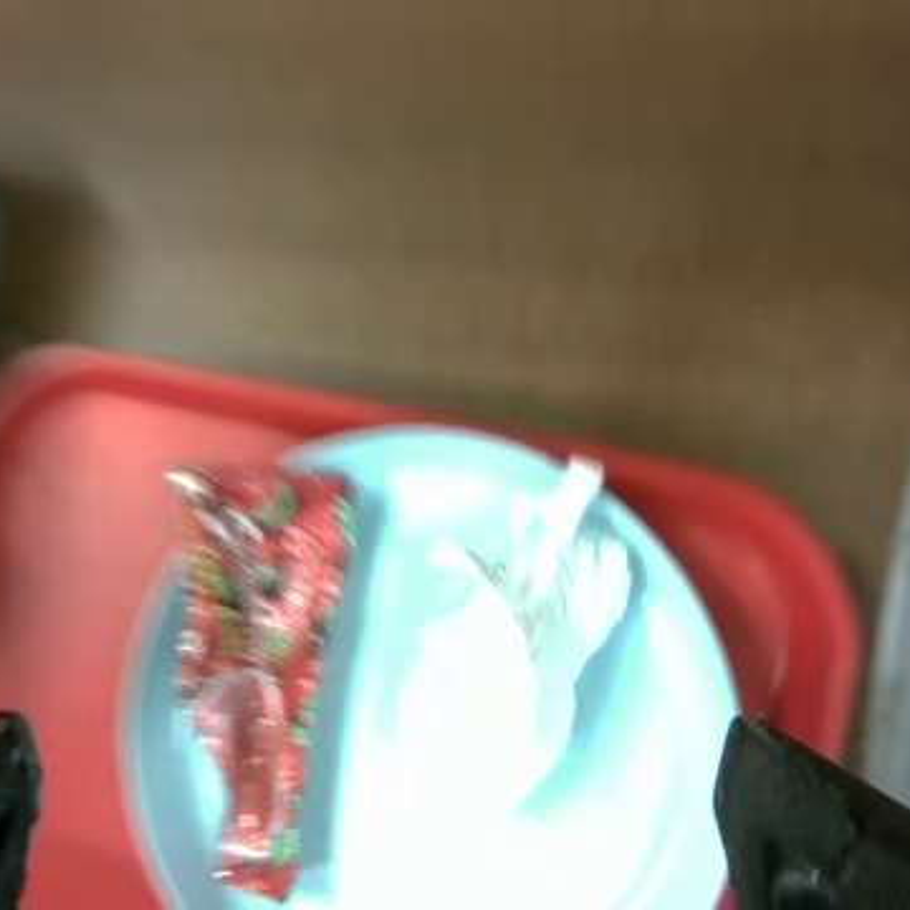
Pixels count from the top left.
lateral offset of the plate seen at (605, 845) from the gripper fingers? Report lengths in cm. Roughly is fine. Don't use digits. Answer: Seven centimetres to the right
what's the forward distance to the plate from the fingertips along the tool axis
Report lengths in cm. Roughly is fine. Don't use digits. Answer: Ten centimetres
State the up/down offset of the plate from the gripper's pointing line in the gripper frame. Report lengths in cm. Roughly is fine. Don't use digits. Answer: Fourteen centimetres down
